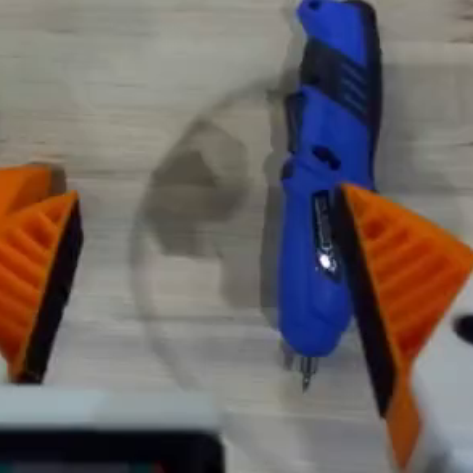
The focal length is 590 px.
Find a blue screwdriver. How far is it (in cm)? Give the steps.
Pixel: (335, 103)
Edges: (310, 383), (341, 2)
Apparent size = sqrt((341 - 310)^2 + (383 - 2)^2) = 382 px
Actual size: about 22.4 cm
Distance = focal length * actual size / apparent size = 590 * 22.4 / 382 = 34.6 cm
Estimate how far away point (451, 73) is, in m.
0.357
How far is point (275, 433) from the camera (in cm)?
37.9
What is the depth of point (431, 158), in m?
0.361
